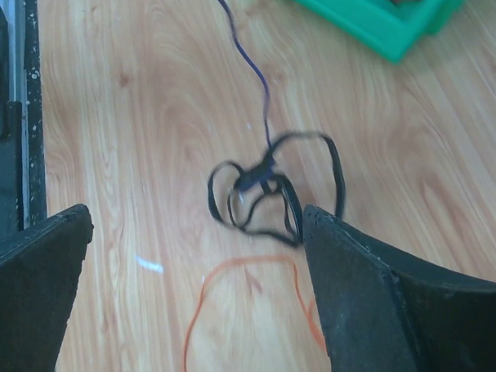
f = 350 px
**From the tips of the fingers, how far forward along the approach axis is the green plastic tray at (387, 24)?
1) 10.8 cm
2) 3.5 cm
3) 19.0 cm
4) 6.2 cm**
3) 19.0 cm

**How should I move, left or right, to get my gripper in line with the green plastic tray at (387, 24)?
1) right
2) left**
1) right

